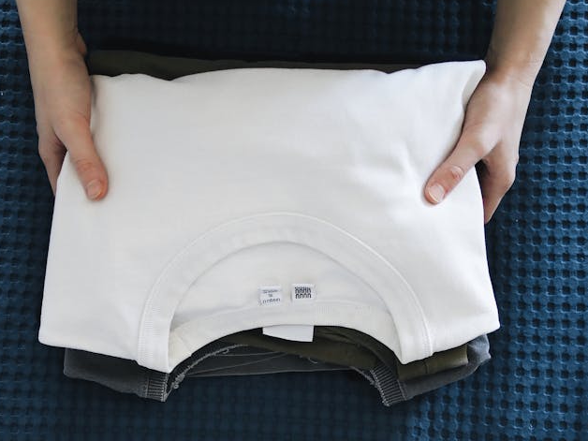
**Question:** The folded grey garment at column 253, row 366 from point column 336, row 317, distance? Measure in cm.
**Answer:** Best guess: 8.6 centimetres.

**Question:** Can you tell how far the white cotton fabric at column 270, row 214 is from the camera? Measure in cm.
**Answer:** I'd say 92.1 centimetres.

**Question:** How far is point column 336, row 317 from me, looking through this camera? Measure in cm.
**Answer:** 94.3 centimetres.

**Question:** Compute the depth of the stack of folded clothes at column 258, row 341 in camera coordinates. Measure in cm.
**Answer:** Roughly 95.9 centimetres from the viewpoint.

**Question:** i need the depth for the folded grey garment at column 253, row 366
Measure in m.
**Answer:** 0.983 metres or so.

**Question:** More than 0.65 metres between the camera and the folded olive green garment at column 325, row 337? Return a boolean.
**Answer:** true

